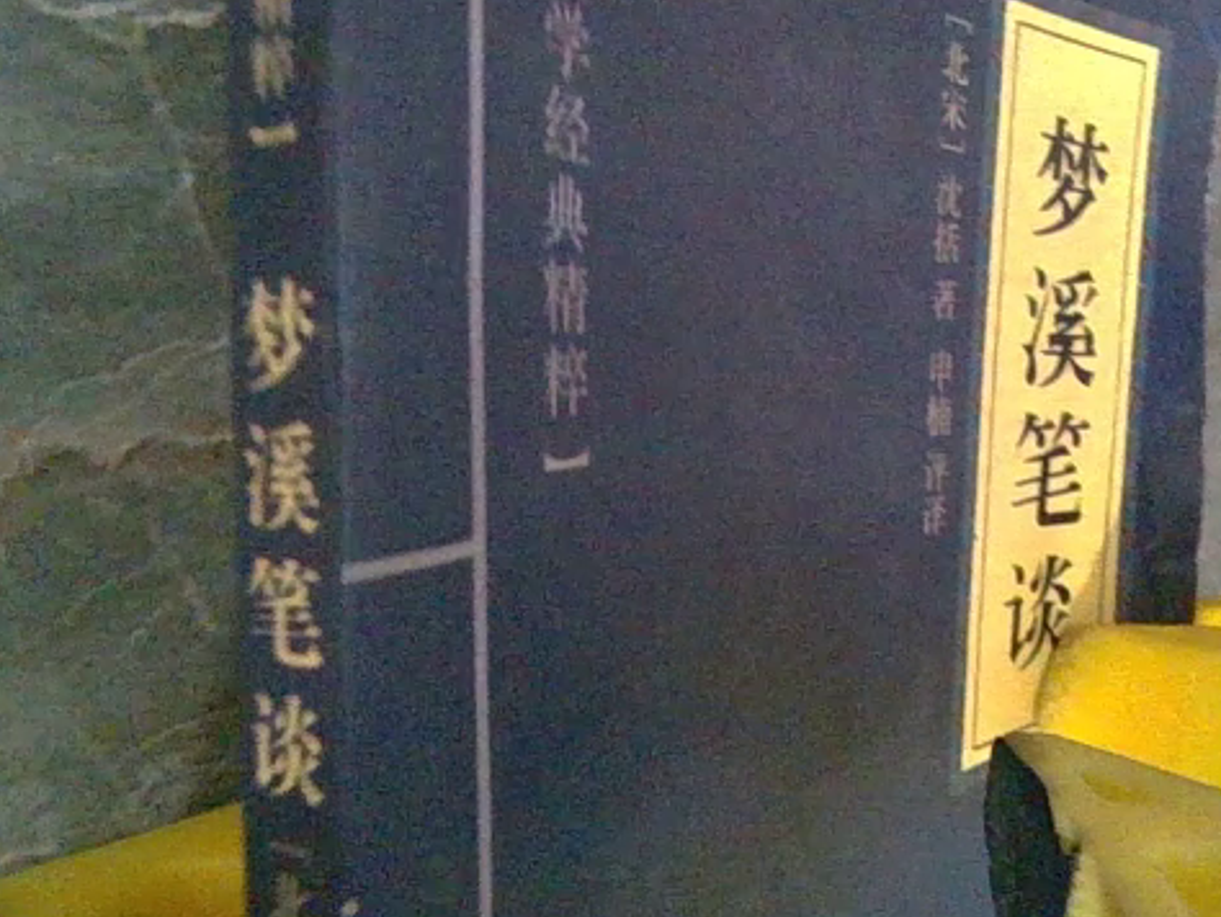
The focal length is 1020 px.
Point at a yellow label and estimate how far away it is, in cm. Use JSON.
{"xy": [1080, 86], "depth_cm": 13.2}
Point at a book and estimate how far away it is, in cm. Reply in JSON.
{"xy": [725, 163], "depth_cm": 9.3}
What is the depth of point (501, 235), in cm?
7.2
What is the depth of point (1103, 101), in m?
0.135
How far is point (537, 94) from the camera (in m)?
0.074
